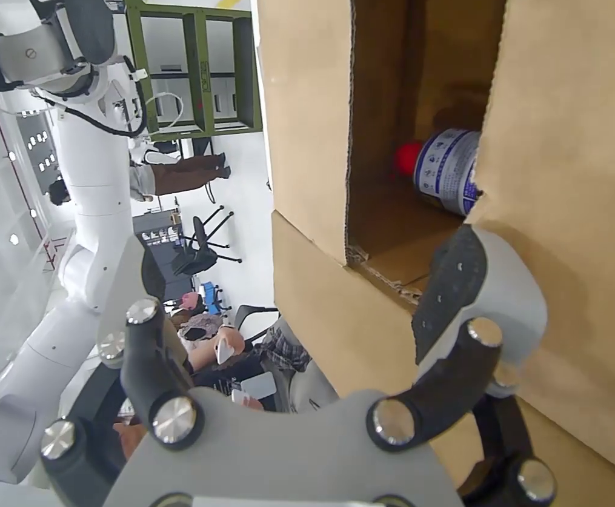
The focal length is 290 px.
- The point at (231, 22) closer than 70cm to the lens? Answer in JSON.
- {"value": false}
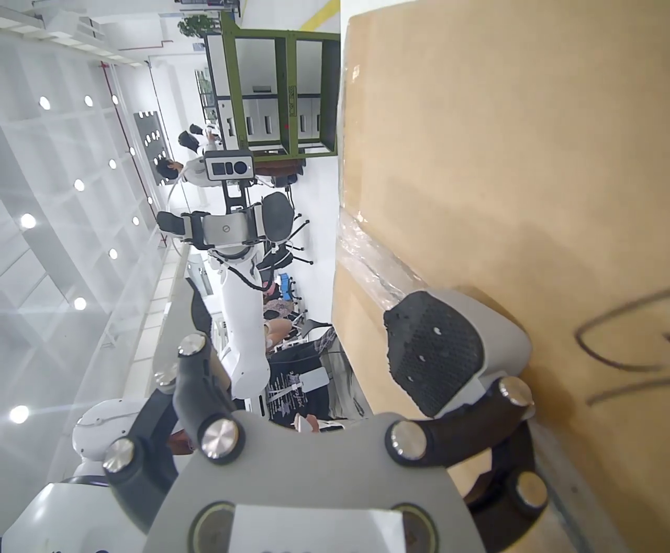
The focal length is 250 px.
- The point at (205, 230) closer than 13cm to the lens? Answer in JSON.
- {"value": false}
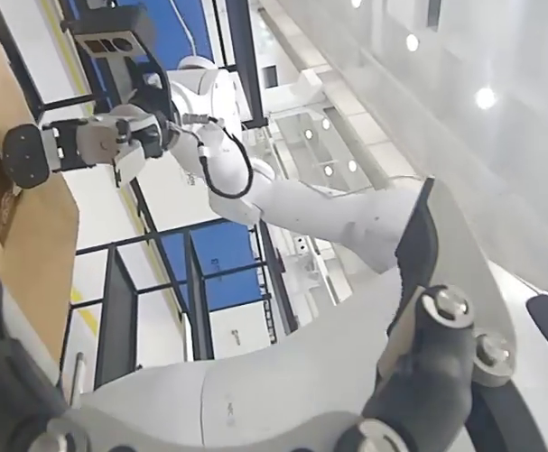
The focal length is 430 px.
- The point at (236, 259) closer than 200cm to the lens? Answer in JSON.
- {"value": false}
